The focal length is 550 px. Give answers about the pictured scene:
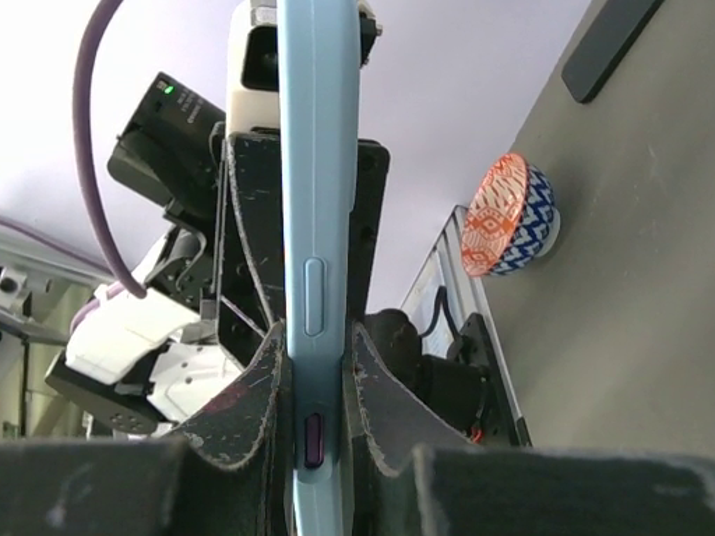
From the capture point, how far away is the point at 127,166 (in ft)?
1.03

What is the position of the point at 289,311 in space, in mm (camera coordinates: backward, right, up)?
(-106, -13, -8)

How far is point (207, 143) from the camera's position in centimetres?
30.2

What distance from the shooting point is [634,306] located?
14.67 inches

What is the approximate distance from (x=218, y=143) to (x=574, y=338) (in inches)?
11.84

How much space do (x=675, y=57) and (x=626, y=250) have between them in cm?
14.8

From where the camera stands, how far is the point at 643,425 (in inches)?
13.27

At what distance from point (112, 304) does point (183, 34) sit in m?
0.34

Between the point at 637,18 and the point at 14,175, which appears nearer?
the point at 637,18

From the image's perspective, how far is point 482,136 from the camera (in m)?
0.68

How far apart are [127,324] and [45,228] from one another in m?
0.45

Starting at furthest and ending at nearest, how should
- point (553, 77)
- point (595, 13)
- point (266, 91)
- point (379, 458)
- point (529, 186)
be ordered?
point (553, 77), point (595, 13), point (529, 186), point (266, 91), point (379, 458)

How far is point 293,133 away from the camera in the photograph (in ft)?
0.29

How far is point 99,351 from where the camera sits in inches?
18.57

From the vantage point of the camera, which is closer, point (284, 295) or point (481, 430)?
point (284, 295)

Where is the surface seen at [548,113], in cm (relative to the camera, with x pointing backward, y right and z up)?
(-58.0, 20.1, 16.3)

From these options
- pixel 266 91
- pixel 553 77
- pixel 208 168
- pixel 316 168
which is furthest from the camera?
pixel 553 77

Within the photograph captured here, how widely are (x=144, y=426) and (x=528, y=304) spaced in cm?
38.7

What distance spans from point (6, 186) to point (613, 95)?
75.8 cm

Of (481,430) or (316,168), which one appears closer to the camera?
(316,168)

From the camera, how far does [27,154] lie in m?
0.70

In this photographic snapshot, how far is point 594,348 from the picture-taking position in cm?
40.1

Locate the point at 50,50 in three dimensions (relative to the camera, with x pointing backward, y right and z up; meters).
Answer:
(-0.616, -0.359, 0.254)
